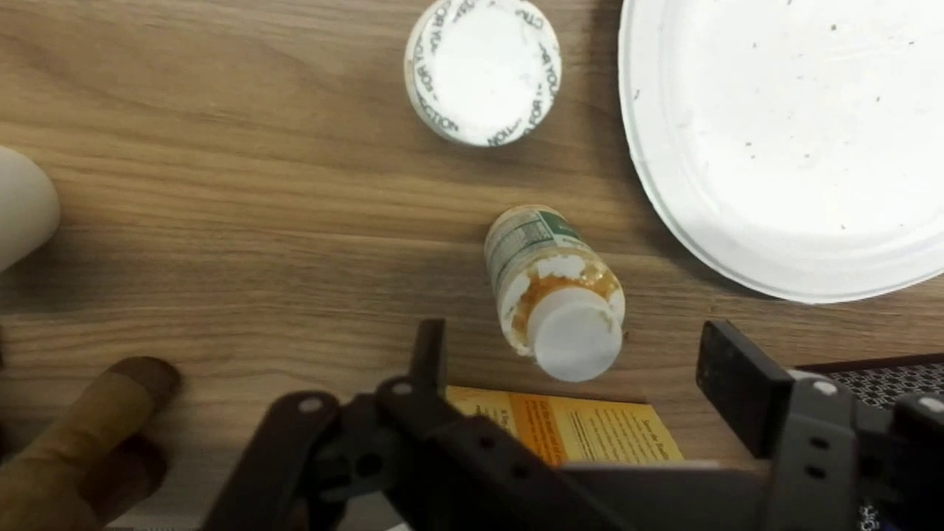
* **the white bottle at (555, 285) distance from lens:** 6.5 inches
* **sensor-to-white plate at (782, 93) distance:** 9.0 inches
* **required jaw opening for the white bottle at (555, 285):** 1.5 inches
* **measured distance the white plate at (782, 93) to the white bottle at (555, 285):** 5.8 inches
